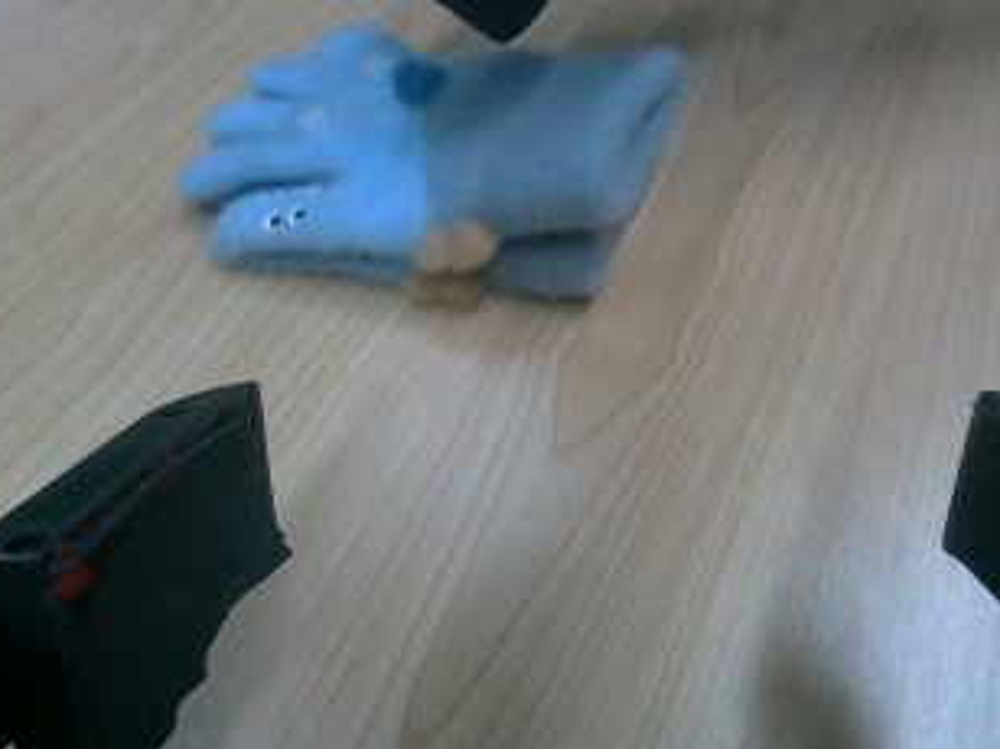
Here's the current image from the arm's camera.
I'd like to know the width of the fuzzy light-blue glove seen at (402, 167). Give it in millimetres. 59mm
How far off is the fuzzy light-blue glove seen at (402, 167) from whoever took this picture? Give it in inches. 6.7in
